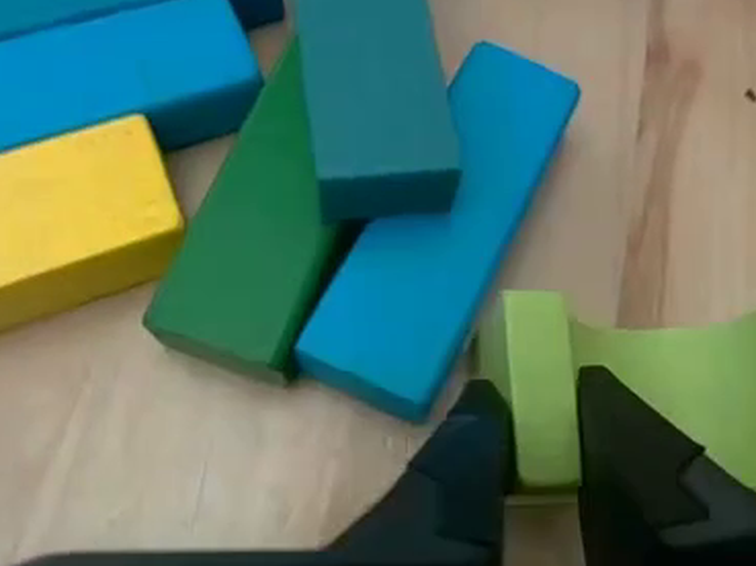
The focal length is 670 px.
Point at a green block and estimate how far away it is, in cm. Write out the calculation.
Pixel: (253, 263)
Endpoints: (213, 185), (342, 248)
Apparent size = sqrt((342 - 213)**2 + (248 - 185)**2) = 144 px
Physical size ~ 2.4 cm
Depth = focal length * physical size / apparent size = 670 * 2.4 / 144 = 11.2 cm
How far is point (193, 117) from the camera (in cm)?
12.3
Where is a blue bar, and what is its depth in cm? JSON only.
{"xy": [386, 335], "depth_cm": 10.7}
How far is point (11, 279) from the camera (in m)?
0.102
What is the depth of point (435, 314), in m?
0.109
